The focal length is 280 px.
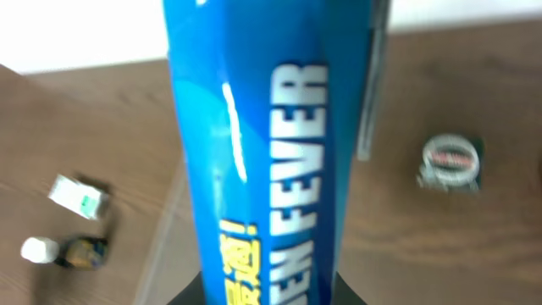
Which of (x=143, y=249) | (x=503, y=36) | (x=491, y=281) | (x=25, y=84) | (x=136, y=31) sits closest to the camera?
(x=491, y=281)

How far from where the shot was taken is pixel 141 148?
0.556 meters

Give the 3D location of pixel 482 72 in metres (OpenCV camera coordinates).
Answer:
(0.296, -0.109, 0.376)

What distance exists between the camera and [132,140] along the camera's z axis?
57.5 cm

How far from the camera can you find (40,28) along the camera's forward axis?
2.012 ft

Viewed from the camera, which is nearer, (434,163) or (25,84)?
(434,163)

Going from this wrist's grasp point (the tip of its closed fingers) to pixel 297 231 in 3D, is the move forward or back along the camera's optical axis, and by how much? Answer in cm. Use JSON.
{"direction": "back", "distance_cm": 4.1}

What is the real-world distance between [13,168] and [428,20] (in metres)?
0.966

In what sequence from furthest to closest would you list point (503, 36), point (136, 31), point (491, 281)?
point (136, 31) → point (503, 36) → point (491, 281)

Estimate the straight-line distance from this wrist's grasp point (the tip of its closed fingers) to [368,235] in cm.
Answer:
29.8

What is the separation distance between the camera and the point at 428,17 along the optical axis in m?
0.400

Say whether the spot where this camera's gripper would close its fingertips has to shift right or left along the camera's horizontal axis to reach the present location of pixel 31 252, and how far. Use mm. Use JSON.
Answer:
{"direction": "left", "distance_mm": 345}

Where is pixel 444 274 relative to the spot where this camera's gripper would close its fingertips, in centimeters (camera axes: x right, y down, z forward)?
(20.1, 10.5, 21.6)

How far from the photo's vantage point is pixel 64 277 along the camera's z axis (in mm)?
504

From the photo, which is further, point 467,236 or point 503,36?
point 503,36

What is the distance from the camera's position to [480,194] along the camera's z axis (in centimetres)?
32.6

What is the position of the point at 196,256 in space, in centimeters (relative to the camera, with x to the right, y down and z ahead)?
(-11.2, 16.4, 42.7)

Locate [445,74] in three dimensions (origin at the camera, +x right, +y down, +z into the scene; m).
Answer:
(0.255, -0.110, 0.393)

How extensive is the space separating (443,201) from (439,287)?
0.100 m

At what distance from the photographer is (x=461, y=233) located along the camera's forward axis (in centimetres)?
31.9

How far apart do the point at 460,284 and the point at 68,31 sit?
834 mm

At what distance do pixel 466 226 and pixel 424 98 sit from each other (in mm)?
179

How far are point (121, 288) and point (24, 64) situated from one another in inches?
31.09

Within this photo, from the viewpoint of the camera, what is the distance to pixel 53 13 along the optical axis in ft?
1.808

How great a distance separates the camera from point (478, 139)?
1.142 feet

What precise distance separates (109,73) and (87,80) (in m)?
0.080

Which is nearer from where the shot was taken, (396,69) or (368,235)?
(368,235)
